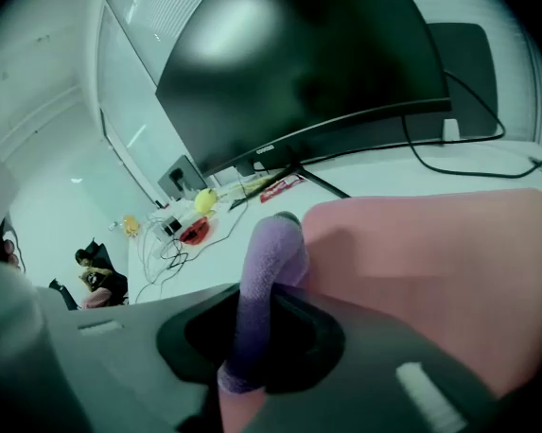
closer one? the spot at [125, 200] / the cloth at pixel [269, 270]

cloth at pixel [269, 270]

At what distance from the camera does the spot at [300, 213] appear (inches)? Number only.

10.4

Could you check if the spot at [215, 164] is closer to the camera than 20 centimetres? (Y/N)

N

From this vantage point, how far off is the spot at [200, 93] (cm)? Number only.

25.6

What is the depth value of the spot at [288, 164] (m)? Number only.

0.432

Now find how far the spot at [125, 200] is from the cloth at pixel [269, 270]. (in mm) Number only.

3108

